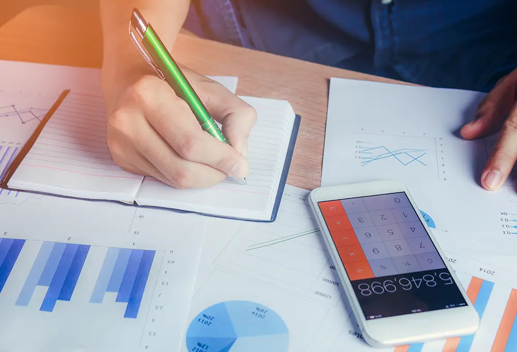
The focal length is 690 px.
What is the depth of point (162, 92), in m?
0.456
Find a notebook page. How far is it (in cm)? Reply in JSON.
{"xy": [231, 190], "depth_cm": 48.0}
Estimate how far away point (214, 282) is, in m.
0.438
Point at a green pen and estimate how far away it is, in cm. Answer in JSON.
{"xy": [172, 73], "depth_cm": 46.0}
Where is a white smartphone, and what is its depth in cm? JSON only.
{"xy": [390, 264], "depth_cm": 43.7}
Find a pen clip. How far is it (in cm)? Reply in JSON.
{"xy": [145, 54], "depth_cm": 47.4}
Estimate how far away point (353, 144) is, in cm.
53.2
